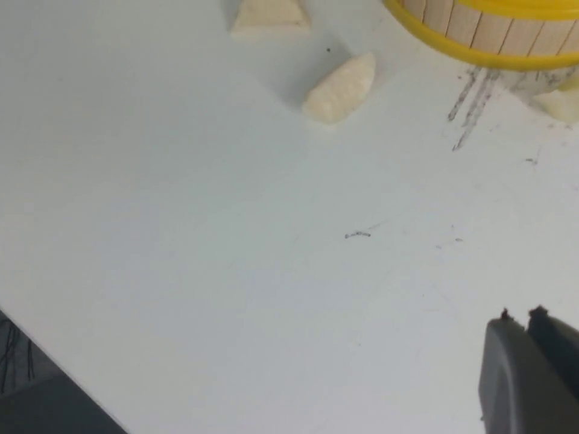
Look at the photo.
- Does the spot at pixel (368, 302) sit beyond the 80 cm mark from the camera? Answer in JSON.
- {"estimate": false}
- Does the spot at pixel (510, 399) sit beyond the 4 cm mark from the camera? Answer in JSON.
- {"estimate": true}
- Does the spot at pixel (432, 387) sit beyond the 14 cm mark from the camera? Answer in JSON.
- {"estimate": true}
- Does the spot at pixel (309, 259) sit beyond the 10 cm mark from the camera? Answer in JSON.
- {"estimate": true}
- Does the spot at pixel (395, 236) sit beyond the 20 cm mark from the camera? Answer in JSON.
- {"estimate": true}
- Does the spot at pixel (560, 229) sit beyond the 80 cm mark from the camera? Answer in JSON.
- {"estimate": false}
